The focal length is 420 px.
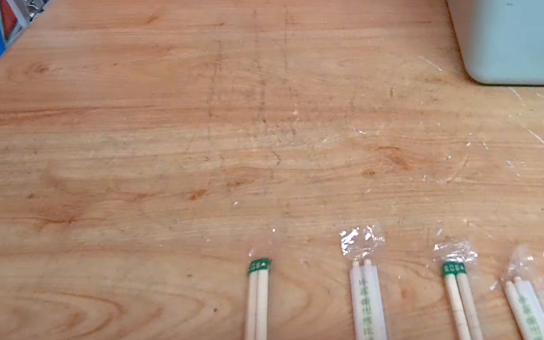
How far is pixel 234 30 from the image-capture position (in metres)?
0.36

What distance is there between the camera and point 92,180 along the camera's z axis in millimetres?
269

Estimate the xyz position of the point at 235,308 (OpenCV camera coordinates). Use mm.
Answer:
(-14, 59, 197)

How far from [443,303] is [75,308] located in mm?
167

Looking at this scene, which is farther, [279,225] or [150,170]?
[150,170]

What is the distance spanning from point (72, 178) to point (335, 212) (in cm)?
15.3

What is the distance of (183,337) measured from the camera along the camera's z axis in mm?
193

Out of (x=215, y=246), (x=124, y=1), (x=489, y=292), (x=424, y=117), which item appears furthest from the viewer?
(x=124, y=1)

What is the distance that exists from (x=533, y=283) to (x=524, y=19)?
143 mm

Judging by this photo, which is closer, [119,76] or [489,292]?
[489,292]

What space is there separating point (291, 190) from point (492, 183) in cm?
11.3

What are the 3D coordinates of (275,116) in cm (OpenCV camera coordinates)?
(0.5, -3.2, 28.3)

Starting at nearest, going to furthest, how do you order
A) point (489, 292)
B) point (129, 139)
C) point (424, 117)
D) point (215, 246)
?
point (489, 292) → point (215, 246) → point (424, 117) → point (129, 139)

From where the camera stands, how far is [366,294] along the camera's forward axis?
18.5cm

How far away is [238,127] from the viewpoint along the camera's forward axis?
281 millimetres

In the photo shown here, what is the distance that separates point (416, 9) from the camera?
350 mm

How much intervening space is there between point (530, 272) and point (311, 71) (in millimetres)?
196

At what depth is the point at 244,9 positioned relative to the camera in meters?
0.38

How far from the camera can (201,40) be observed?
1.172 ft

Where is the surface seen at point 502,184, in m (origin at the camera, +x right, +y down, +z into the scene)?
(0.129, 0.007, 0.214)

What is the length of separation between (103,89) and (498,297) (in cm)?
28.6

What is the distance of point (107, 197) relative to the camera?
0.26 m

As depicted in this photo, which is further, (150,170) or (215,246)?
(150,170)
